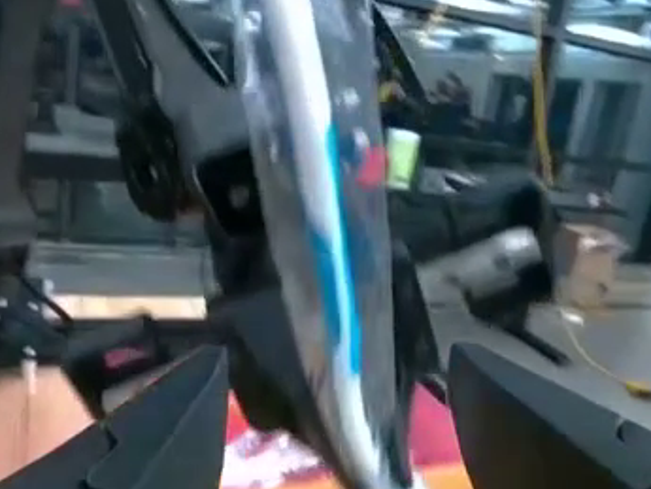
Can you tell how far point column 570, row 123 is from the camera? 4.35 meters
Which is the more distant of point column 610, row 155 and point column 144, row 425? point column 610, row 155
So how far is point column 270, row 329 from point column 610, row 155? 4.89 meters
